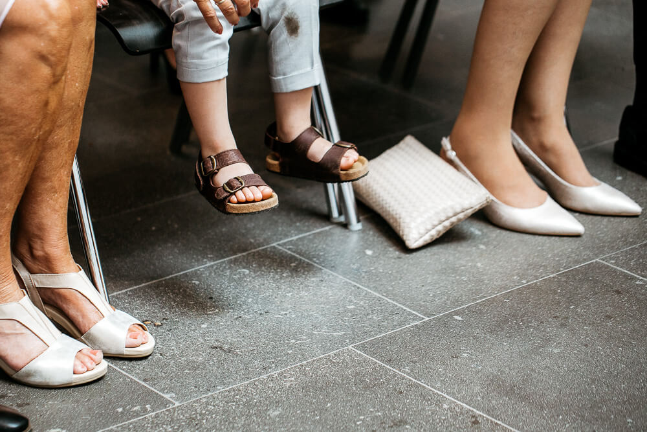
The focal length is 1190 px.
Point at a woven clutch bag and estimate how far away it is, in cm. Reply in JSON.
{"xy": [431, 190], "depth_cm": 174.6}
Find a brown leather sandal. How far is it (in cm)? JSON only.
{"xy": [307, 167], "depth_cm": 166.4}
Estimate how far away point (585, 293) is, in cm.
159.5
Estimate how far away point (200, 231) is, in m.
1.792
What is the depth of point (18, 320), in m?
1.399
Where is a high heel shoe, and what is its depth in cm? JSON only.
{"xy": [520, 216], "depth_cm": 176.1}
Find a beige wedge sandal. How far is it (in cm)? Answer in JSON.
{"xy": [102, 329], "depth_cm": 145.4}
